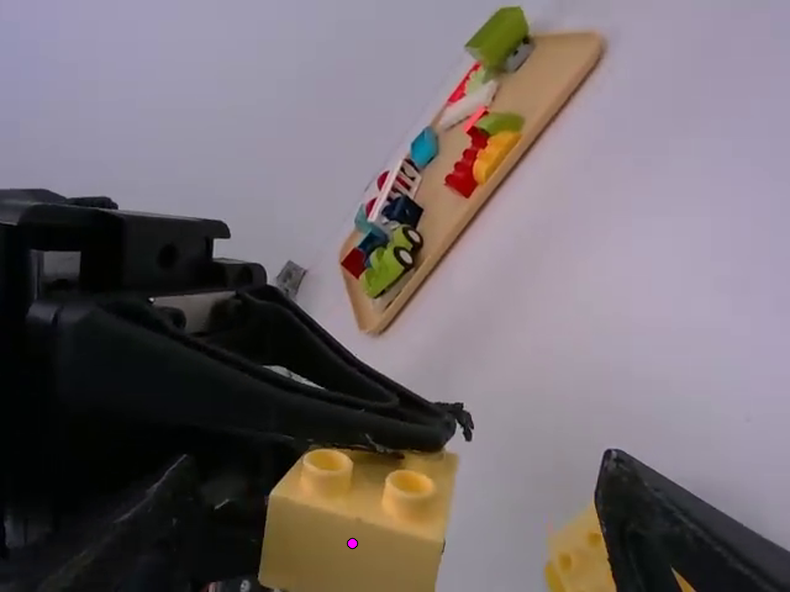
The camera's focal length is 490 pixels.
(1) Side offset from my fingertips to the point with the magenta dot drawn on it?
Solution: Left: 0.3 in.
